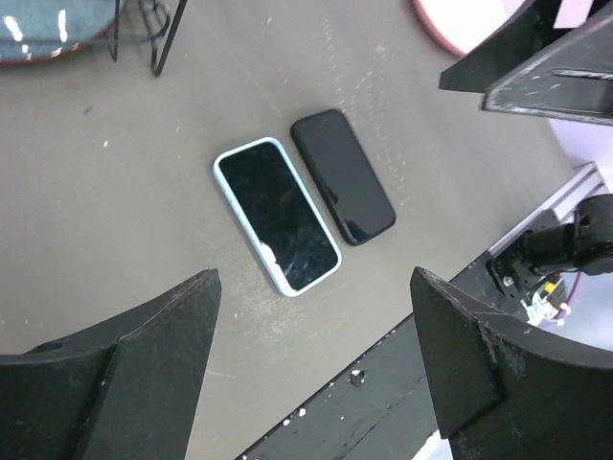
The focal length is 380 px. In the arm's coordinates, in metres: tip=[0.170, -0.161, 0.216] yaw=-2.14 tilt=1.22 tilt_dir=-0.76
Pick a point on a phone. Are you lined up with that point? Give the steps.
Phone: pixel (262, 187)
Where the gripper would land if it went straight down: (207, 316)
Offset right in the picture ≈ 0.039 m
Offset up in the picture ≈ 0.122 m
Picture right, in the arm's axes = (cos(yaw), sin(yaw)) = (cos(-2.14), sin(-2.14)) = (-0.539, -0.842)
Picture up, in the arm's axes = (-sin(yaw), cos(yaw)) = (0.842, -0.539)
Move = offset right × picture right + offset up × picture up = 0.039 × (-0.539, -0.842) + 0.122 × (0.842, -0.539) = (0.082, -0.099) m
New position = tip + move = (0.170, -0.161) + (0.082, -0.099) = (0.252, -0.260) m
Distance to move = √(0.082² + (-0.099)²) = 0.129 m
Lined up (within 0.02 m)? 0.129 ≥ 0.02, so no
